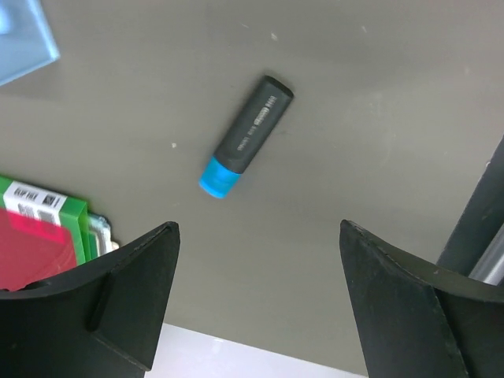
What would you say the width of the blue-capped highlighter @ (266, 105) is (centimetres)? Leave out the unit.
2.4

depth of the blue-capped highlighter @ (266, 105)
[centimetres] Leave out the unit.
19.8

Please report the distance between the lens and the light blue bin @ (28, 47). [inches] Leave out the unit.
8.2

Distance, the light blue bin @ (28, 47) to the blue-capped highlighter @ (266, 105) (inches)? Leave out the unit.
6.6

